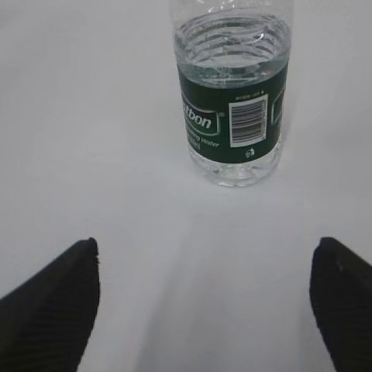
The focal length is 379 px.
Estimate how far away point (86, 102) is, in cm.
32.0
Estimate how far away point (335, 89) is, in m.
0.305
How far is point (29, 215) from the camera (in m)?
0.240
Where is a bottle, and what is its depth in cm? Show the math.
Position in the image: (233, 102)
Edges: (181, 93), (284, 93)
Size in the image = 284 - 181 = 103 px
Real size ≈ 5.6 cm
Distance = focal length · real size / size in the image = 379 · 5.6 / 103 = 20.6 cm
